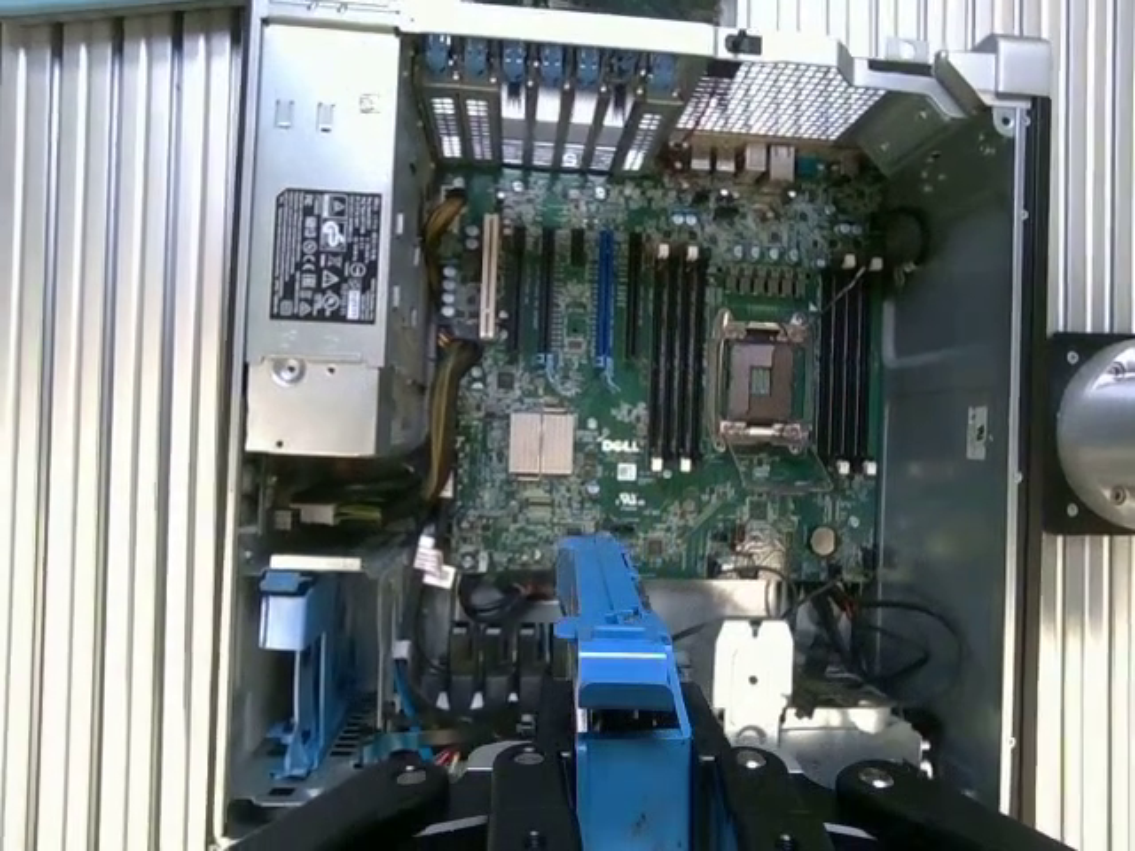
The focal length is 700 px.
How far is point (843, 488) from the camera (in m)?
0.509
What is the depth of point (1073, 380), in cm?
53.9
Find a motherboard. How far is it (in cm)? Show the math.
Pixel: (671, 394)
Edges: (661, 176), (661, 575)
Apparent size = 575 − 176 = 399 px
Real size ≈ 28.7 cm
Distance from the camera = focal length × real size / apparent size = 700 × 28.7 / 399 = 50.4 cm
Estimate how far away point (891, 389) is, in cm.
50.5
